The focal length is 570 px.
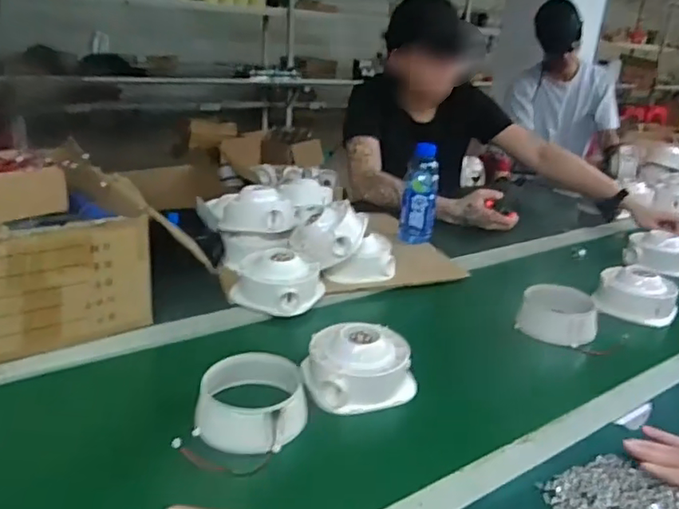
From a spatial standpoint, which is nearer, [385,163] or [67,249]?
[67,249]

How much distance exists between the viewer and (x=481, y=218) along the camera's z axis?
1285mm

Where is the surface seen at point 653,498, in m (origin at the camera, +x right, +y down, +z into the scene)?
(0.318, 0.247, 0.563)

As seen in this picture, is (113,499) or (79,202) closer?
(113,499)

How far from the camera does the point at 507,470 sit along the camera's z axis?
0.596 metres

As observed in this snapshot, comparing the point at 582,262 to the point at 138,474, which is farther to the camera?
the point at 582,262

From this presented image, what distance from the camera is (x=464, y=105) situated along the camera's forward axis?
1538 mm

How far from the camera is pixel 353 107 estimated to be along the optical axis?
162.0 centimetres

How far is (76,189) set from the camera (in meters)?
0.917

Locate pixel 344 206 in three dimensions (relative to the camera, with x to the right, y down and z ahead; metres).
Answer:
(0.009, -0.085, 1.000)

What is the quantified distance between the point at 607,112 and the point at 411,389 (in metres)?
1.702

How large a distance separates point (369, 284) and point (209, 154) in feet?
6.656

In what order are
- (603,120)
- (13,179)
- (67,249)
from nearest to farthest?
(67,249) → (13,179) → (603,120)

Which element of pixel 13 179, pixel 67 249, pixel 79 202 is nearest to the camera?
pixel 67 249

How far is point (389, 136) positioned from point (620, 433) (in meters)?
1.108

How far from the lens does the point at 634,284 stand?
3.192 feet

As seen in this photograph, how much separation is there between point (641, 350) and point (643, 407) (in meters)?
0.235

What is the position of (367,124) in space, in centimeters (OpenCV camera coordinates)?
(8.1, -36.9, 161.5)

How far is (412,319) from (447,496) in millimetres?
480

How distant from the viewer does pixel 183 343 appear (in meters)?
0.865

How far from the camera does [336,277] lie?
98.5 centimetres

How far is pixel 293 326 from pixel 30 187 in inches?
16.84

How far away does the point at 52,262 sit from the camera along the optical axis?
712 mm
